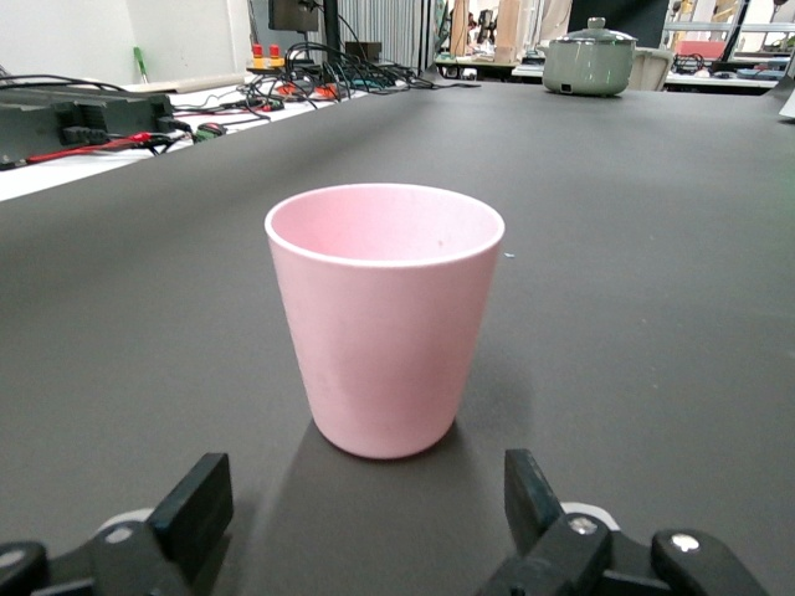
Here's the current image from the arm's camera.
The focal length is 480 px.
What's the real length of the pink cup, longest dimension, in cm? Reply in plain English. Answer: In real life, the pink cup is about 9.9 centimetres long.
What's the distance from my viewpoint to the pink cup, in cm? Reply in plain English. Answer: The camera is separated from the pink cup by 12.2 centimetres.
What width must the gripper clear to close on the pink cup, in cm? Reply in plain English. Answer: The breadth of the pink cup is about 6.4 centimetres.
